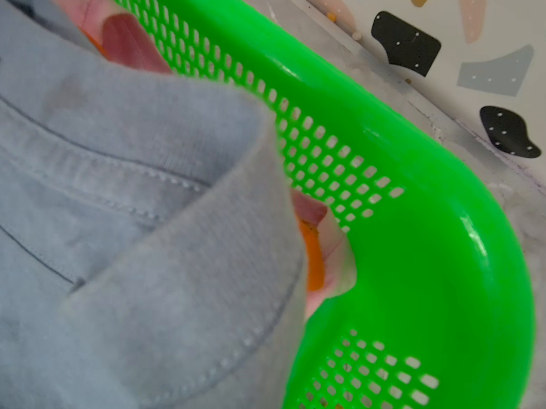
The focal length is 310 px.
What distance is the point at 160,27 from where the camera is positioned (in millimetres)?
174

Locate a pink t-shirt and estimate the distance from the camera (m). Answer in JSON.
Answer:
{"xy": [119, 36], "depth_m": 0.178}

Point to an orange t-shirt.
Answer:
(312,253)

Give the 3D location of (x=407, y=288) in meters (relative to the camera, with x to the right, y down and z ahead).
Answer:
(0.066, 0.040, 0.168)

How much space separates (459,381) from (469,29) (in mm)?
212

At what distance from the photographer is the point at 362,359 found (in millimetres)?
171

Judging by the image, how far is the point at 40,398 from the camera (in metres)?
0.092

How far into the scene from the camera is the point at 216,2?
150 millimetres

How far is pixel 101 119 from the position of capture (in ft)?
0.220

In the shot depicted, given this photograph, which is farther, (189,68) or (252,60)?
(189,68)

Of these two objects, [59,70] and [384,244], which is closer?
[59,70]

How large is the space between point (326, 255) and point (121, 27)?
17.9 cm

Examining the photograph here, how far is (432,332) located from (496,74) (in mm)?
187

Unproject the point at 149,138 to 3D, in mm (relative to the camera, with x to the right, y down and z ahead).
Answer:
(-28, -14, 66)

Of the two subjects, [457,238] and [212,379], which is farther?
[457,238]

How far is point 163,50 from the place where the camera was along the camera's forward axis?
0.607ft

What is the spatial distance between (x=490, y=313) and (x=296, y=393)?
0.361 ft

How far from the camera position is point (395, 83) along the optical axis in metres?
0.286

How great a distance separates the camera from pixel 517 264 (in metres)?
0.133
